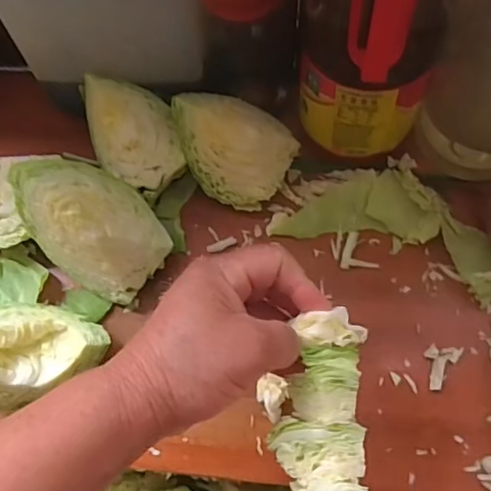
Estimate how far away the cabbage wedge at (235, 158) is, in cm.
49.6
